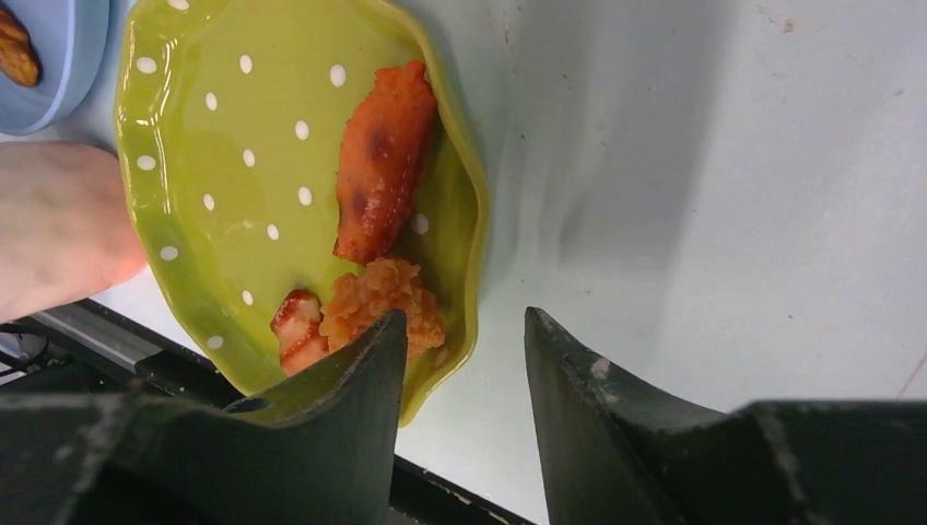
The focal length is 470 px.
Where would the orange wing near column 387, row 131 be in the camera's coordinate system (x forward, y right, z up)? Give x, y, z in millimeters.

138, -23, 39

